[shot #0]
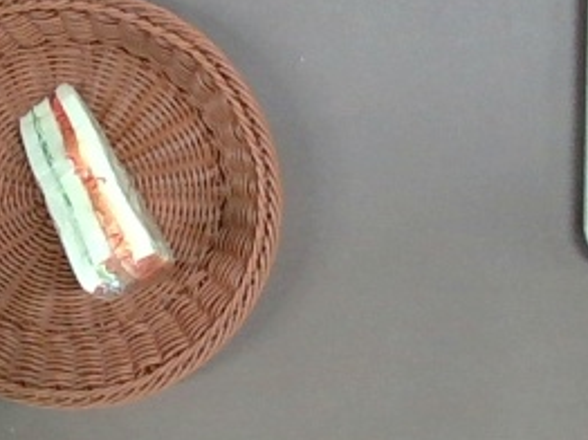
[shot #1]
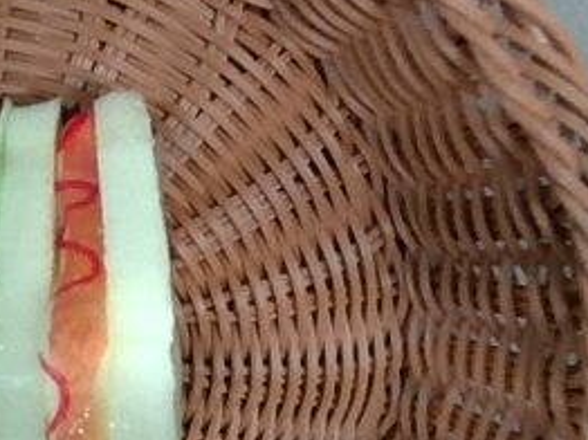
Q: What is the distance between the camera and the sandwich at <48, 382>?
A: 15.1 cm
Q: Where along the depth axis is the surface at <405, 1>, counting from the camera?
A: 17.4 cm
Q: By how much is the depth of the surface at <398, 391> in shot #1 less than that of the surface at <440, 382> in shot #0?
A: 45.5 cm
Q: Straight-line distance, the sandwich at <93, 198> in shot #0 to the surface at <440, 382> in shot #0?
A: 31.2 cm
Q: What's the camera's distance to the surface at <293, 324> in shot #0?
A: 66.6 cm
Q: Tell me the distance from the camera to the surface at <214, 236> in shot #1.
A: 21.2 cm
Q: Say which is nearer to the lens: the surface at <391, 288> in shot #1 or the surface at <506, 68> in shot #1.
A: The surface at <506, 68> in shot #1
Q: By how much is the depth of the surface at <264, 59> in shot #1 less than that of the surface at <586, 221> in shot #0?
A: 47.3 cm
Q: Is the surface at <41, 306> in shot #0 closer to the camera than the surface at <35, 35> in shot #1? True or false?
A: False
